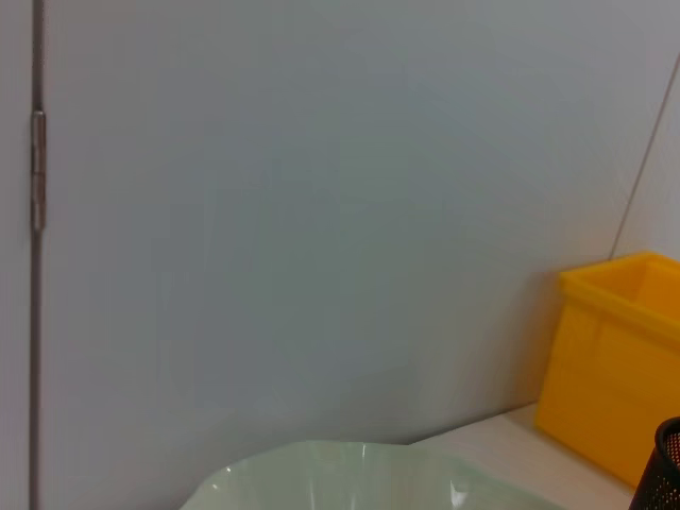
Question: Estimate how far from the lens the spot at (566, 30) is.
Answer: 0.364 m

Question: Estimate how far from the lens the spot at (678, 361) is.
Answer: 0.383 m

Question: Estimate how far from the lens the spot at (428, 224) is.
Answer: 0.365 m

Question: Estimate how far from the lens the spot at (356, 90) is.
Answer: 0.303 m

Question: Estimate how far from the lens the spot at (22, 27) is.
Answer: 0.218 m

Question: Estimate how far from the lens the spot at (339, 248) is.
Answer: 0.336 m

